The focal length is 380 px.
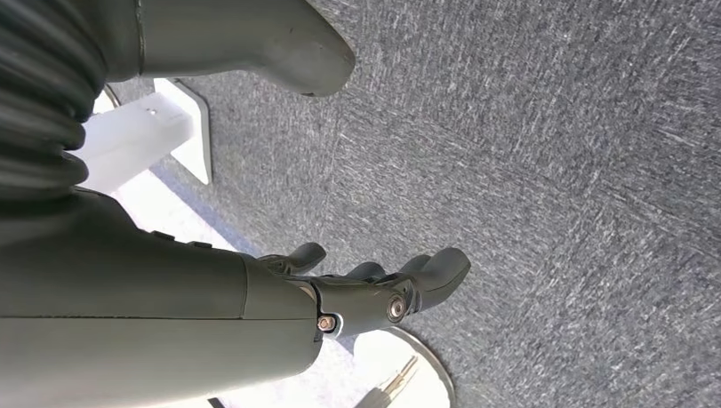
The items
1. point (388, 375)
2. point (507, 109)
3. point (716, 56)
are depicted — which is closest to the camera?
point (716, 56)

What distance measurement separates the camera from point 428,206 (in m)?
0.84

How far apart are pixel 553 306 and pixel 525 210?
8.15 inches

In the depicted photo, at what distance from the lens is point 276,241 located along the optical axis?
130.3cm

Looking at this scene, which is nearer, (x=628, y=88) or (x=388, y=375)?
(x=628, y=88)

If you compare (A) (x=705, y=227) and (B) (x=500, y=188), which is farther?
(B) (x=500, y=188)

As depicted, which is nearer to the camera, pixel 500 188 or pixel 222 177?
pixel 500 188

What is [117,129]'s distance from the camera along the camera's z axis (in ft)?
3.69

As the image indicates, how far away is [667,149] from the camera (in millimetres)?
532

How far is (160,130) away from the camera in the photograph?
118.0 cm

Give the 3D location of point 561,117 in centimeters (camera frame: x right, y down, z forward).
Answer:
(31.5, -13.5, 60.1)

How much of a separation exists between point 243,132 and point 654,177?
1015 mm

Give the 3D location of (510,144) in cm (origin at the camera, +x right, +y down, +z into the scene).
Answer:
(26.1, -10.3, 66.7)

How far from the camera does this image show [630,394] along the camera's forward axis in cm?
71.0

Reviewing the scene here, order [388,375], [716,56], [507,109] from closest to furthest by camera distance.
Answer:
1. [716,56]
2. [507,109]
3. [388,375]

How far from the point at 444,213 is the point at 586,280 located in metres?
0.29

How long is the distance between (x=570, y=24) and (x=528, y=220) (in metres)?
0.33

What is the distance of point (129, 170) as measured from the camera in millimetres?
1128

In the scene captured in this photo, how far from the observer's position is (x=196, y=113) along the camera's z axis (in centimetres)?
125.1

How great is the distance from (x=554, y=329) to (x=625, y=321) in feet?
0.43

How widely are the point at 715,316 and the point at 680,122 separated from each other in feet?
1.01

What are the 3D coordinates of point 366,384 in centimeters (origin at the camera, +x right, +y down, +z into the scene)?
(2.2, 63.4, 132.9)

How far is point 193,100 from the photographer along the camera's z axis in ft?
4.04
